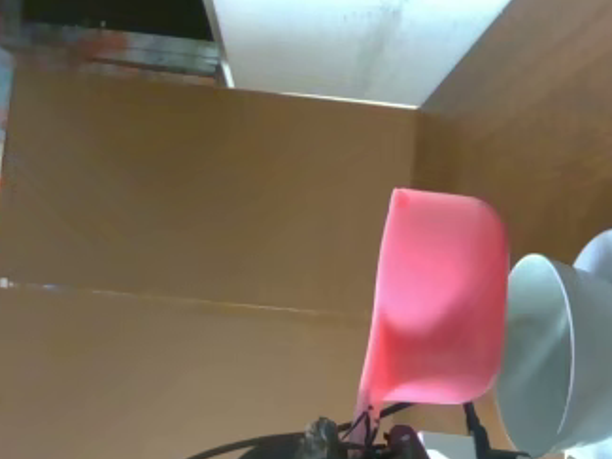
[INFO] the surface at x=212, y=380 distance from viewpoint: 113 cm
[INFO] nearest to cam (the surface at x=442, y=12|the surface at x=442, y=446): the surface at x=442, y=446
[INFO] the surface at x=204, y=99 z-depth: 119 cm
[INFO] farther target (the surface at x=535, y=48, the surface at x=33, y=182): the surface at x=33, y=182
[INFO] the surface at x=102, y=99 camera range: 118 cm
[INFO] 3D distance between the surface at x=442, y=446 and the surface at x=102, y=99: 104 cm
